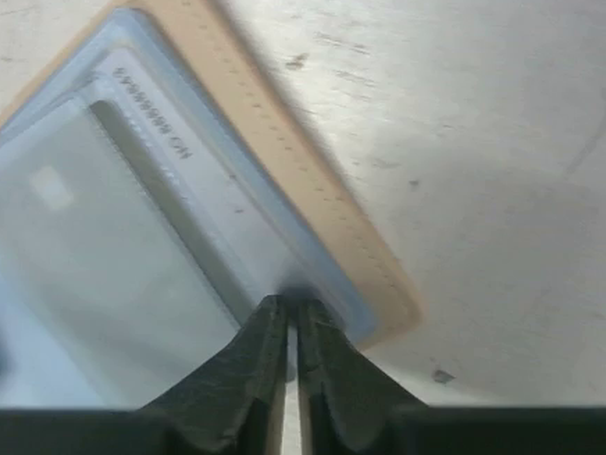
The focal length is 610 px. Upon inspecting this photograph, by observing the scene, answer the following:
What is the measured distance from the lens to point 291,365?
0.153 meters

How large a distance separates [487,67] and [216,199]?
67 mm

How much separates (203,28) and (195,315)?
2.76 inches

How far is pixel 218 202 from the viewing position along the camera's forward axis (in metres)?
0.144

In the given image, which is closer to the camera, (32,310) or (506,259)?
(506,259)

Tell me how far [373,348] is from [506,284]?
0.038 m

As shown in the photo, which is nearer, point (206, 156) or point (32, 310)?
point (206, 156)

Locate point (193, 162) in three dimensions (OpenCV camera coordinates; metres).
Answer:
(-0.026, -0.015, 0.142)

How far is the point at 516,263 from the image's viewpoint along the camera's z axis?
0.140 meters

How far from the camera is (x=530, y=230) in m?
0.136

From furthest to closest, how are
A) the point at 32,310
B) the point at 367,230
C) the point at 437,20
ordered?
the point at 32,310
the point at 367,230
the point at 437,20

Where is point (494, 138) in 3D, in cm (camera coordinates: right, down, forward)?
(4.1, -1.9, 13.1)

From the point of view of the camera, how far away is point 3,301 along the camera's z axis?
0.577 ft

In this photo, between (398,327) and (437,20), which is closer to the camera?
(437,20)

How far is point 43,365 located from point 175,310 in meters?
0.054

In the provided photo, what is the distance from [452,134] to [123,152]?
0.077 m

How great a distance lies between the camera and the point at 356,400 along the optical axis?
8.2cm

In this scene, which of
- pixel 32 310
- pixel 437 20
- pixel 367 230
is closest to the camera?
pixel 437 20

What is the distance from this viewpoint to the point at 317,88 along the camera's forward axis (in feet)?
0.451

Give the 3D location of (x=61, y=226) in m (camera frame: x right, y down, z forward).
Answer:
(-0.062, 0.000, 0.155)

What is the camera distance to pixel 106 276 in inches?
6.20

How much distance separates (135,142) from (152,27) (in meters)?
0.027

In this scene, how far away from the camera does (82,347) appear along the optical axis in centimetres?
16.9
